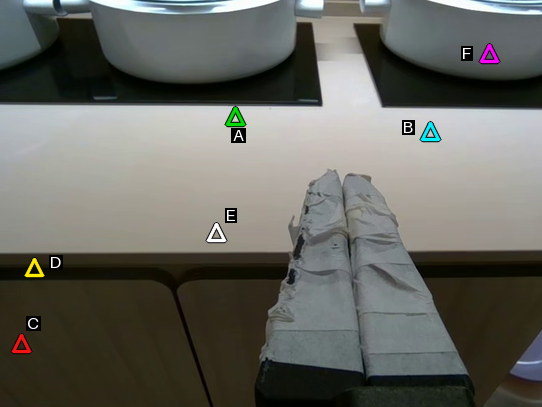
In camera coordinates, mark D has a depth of 0.39 m.
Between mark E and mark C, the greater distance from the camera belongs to mark C.
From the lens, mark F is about 0.57 m away.
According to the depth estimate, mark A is 0.54 m from the camera.
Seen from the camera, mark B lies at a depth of 0.50 m.
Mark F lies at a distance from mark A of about 0.38 m.
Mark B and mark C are 0.53 m apart.
